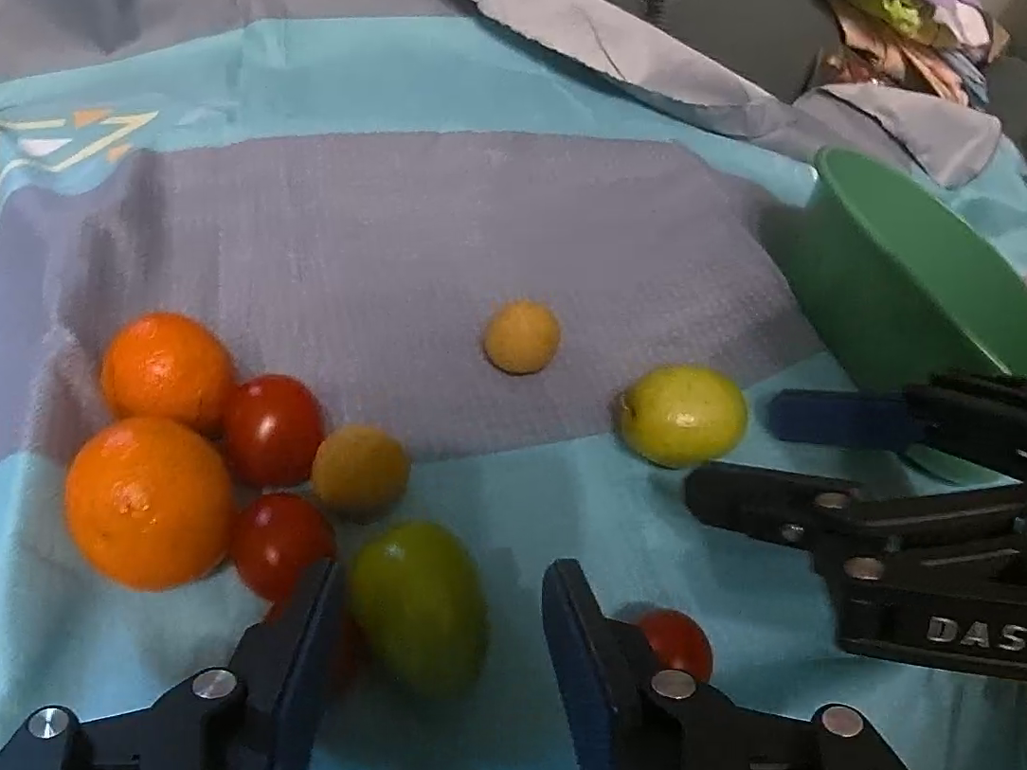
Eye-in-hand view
Which direction, left or right, in the image should the yellow-green fruit at [685, 413] be carried to place it onto the red tomato at [274, 421]?

left

Dragging a cursor across the photo from the right edge to the left edge, which would it pass first, the yellow-green fruit at [685, 413] or the tan round fruit at [522, 336]?

the yellow-green fruit

Would denying that the tan round fruit at [522, 336] is to the right of the red tomato at [274, 421] be a mistake?

yes

